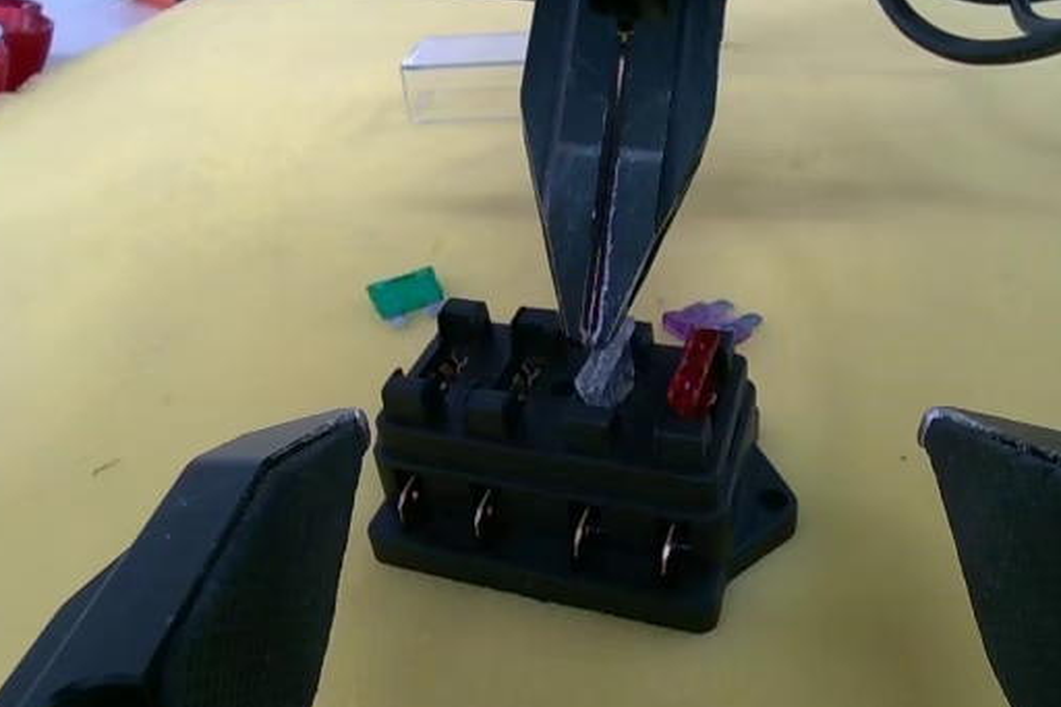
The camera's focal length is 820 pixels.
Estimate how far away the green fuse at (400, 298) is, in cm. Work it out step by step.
Real size ≈ 1.9 cm
Endpoints: (373, 306), (443, 286)
Size in pixels = √((443 - 373)² + (306 - 286)²) = 73 px
Depth = focal length × real size / size in pixels = 820 × 1.9 / 73 = 21.3 cm
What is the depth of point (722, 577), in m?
0.131
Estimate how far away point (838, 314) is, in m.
0.190
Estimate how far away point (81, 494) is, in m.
0.172
